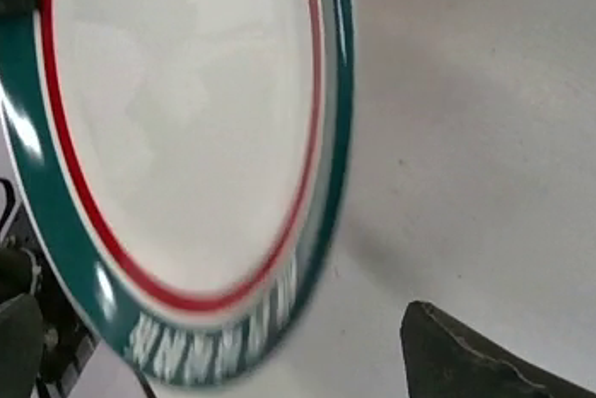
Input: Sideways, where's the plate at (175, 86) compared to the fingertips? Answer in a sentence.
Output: The side offset from the fingertips to the plate at (175, 86) works out to 1.8 cm to the left.
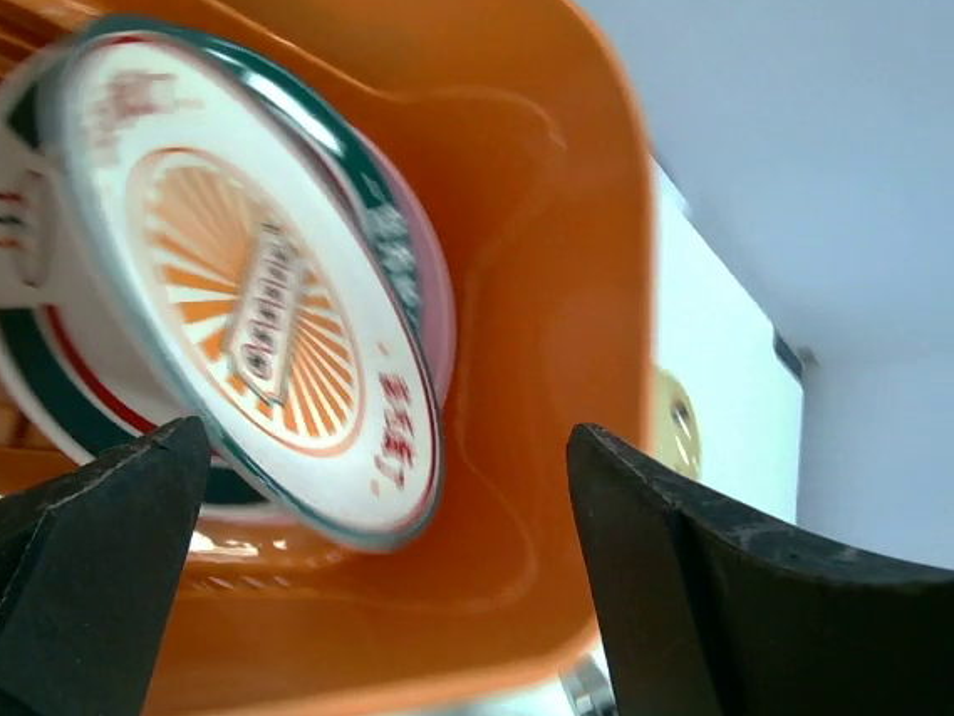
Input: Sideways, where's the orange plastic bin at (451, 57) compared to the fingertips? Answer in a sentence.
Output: The side offset from the fingertips to the orange plastic bin at (451, 57) works out to 2.5 cm to the right.
